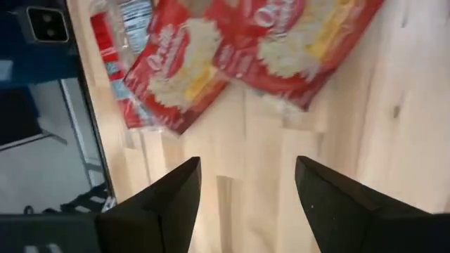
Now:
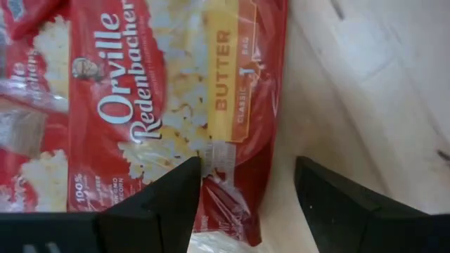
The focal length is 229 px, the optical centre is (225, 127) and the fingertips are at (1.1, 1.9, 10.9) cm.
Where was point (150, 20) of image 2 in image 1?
out of view
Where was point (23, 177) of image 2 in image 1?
[186, 26]
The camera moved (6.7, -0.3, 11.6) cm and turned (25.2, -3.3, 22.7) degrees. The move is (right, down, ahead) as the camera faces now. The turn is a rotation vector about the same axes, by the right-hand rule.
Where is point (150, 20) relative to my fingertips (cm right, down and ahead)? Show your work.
Same point in image 1: out of view, so can't triangulate
Estimated depth ≈ 9.7 cm
Right of the camera = (x − centre x) × depth / focal length = (150 − 225) × 9.7 / 229 = -3.2 cm
Down from the camera = (y − centre y) × depth / focal length = (20 − 127) × 9.7 / 229 = -4.5 cm
Offset = (right, down, depth) − fingertips = (-3.2, -4.5, 9.7) − (1.1, 1.9, 10.9) = (-4.3, -6.4, -1.2) cm
Is that point where the fingertips would close? no
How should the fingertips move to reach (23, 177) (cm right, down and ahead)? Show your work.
Same point in image 1: (186, 26)
Lens distortion: small
Without the rotation = (186, 26) rotated by (-25.2, 3.3, -22.7) degrees = (188, 149)
Shift in x = 188 − 23 = 165 px
Pixels from centre = 188 − 225 = -37 px
Depth = (focal length × move right − pixels from centre × move ahead) / shift = (229 × 6.7 − (-37) × 11.6) / 165 = (1534.3 − (-429.2)) / 165 = 1963.5 / 165 = 11.9 cm
Right of the camera ≈ -10.7 cm
Down from the camera ≈ 2.6 cm
Offset = (right, down, depth) − fingertips = (-10.7, 2.6, 11.9) − (1.1, 1.9, 10.9) = (-11.8, 0.7, 1.0) cm
Is that point where the fingertips would close? no
